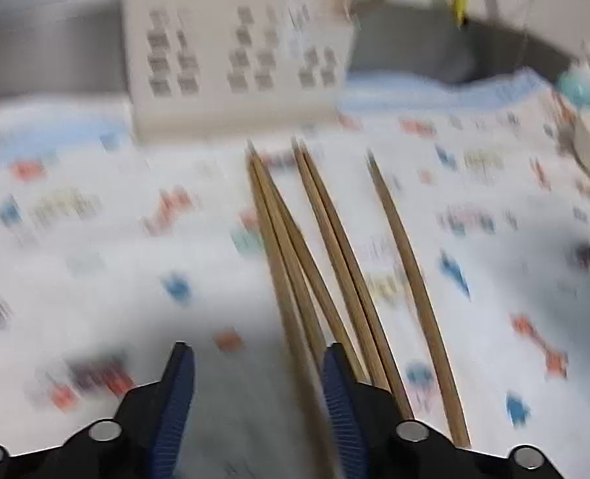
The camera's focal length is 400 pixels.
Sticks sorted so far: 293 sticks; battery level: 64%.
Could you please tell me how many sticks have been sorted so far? 293 sticks
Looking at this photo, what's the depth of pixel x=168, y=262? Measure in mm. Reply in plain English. That's 225 mm.
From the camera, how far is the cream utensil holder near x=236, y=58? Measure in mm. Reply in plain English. 285 mm, roughly.
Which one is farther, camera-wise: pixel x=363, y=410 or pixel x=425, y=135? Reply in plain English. The more distant is pixel x=425, y=135.
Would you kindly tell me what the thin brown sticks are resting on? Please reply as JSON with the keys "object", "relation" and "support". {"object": "thin brown sticks", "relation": "on", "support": "white patterned cloth"}
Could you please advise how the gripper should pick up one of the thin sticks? Gently, across its narrow width
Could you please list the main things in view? Thin sticks, patterned cloth, cream slotted container, gripper fingers
